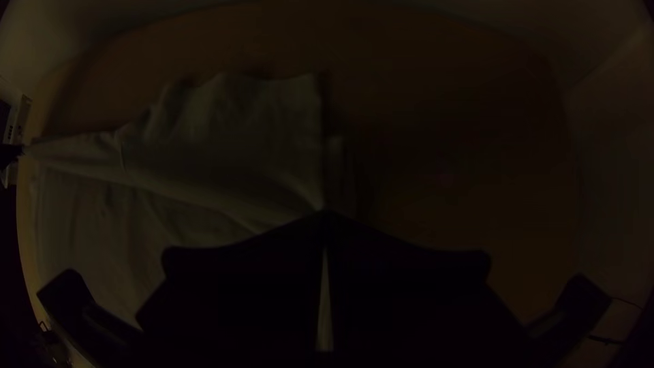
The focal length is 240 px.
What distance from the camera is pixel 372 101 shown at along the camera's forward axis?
19.1 cm

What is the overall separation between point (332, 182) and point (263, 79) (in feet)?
0.36

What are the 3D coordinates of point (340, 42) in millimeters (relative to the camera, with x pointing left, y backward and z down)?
(-14, -206, -108)

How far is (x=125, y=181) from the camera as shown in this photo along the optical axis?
0.478 ft

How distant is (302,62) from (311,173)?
0.361 ft

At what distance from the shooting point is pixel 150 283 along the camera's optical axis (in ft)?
0.48

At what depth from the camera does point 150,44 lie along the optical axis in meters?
0.21

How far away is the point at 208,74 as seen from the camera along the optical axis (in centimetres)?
19.8

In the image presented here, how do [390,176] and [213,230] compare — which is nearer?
[213,230]

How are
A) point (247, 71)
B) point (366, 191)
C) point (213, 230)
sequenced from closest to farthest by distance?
1. point (213, 230)
2. point (366, 191)
3. point (247, 71)

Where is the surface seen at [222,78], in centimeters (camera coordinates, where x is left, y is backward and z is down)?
(8.1, -16.4, -6.0)

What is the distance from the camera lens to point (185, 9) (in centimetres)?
23.9

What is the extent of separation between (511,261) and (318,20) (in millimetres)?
313

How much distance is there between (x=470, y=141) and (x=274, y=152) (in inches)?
6.63

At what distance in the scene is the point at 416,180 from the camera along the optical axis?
17.6 centimetres

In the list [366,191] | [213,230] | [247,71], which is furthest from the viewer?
[247,71]

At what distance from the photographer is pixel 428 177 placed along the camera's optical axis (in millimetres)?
176

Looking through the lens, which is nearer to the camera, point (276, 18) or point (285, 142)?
point (285, 142)

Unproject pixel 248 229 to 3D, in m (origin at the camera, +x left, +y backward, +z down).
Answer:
(0.050, -0.143, 0.048)

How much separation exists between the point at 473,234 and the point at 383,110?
135 millimetres

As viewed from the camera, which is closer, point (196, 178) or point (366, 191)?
point (196, 178)

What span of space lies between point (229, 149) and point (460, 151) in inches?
7.35

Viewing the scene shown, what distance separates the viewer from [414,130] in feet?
0.61
